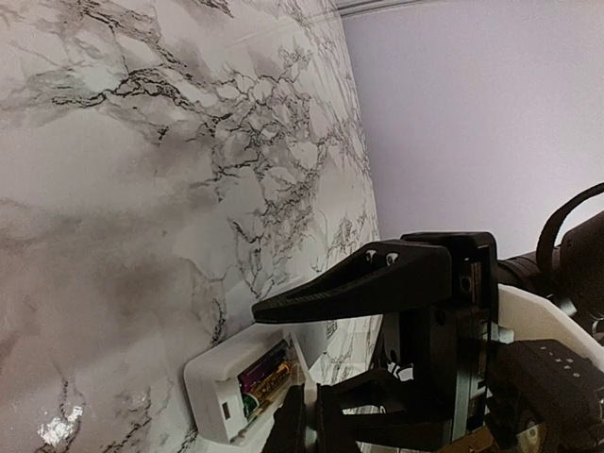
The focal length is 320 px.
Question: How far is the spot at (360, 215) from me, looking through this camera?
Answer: Around 19.3 in.

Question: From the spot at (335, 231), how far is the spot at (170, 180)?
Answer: Around 9.5 in.

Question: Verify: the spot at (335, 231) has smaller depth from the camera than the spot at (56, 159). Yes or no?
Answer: No.

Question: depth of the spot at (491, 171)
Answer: Around 25.7 in.

